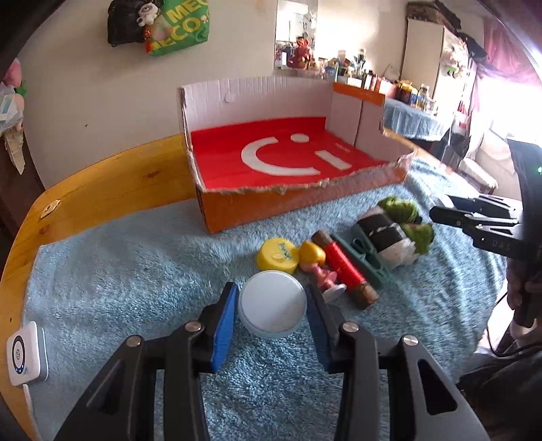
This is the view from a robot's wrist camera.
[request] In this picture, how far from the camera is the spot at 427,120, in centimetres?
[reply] approx. 90.4 centimetres
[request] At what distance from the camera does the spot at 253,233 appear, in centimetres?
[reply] approx. 17.6 centimetres
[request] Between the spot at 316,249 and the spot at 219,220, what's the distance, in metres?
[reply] approx. 0.081 metres
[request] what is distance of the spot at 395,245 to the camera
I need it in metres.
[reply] approx. 0.147 metres
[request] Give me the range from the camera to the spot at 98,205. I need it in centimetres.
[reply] approx. 21.0 centimetres
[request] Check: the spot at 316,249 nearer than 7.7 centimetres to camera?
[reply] no
